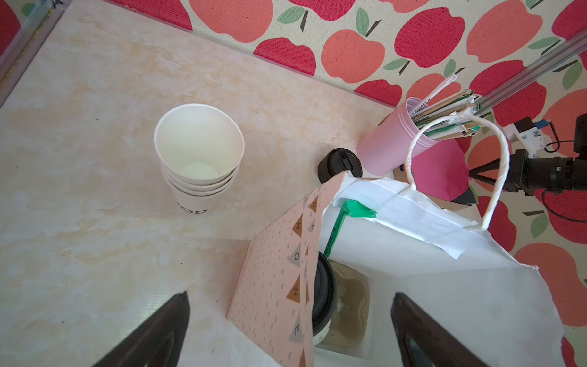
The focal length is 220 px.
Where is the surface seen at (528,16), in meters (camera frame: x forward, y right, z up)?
(0.543, 0.589, 0.393)

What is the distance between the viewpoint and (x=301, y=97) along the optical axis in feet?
1.807

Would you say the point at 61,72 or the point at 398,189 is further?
the point at 61,72

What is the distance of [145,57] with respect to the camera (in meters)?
0.411

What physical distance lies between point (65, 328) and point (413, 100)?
647 mm

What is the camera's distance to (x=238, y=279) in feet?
1.071

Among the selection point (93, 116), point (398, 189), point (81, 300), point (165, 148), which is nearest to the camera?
point (398, 189)

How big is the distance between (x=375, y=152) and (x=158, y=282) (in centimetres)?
46.8

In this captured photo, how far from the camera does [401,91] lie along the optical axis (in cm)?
71.1

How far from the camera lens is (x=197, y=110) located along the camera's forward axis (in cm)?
23.8

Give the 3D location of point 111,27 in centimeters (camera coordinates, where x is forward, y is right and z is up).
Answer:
(40.6, -35.4, 28.4)

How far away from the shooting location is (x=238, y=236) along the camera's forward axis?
0.358 m

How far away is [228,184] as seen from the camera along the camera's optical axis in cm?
25.7

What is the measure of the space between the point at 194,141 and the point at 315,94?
1.303 feet

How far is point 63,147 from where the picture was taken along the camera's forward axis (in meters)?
0.303

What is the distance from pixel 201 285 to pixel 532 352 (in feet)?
1.155

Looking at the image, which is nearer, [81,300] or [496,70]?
[81,300]

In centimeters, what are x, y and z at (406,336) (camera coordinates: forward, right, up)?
(8.5, 4.4, -5.6)

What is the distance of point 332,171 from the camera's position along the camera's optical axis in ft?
1.423

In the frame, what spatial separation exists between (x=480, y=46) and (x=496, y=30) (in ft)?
0.146

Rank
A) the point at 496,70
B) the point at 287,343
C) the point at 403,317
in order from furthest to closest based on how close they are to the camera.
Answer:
the point at 496,70, the point at 287,343, the point at 403,317

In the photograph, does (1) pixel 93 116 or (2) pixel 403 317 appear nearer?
(2) pixel 403 317

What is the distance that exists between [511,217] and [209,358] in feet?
2.924
